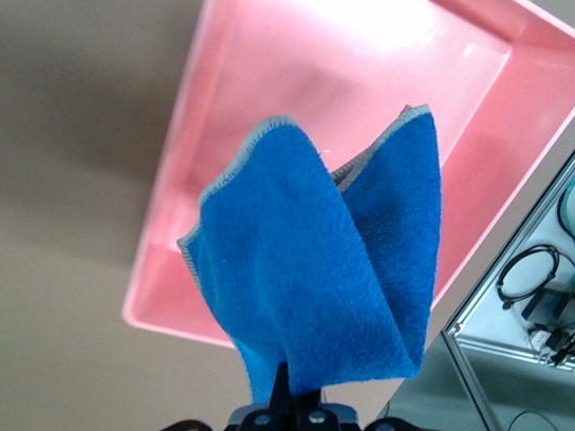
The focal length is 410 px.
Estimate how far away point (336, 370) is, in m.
0.134
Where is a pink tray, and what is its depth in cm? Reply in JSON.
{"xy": [331, 53], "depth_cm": 32.6}
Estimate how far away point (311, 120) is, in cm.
35.3
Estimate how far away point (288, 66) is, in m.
0.327
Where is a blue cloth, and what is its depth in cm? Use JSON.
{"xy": [312, 266], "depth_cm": 13.6}
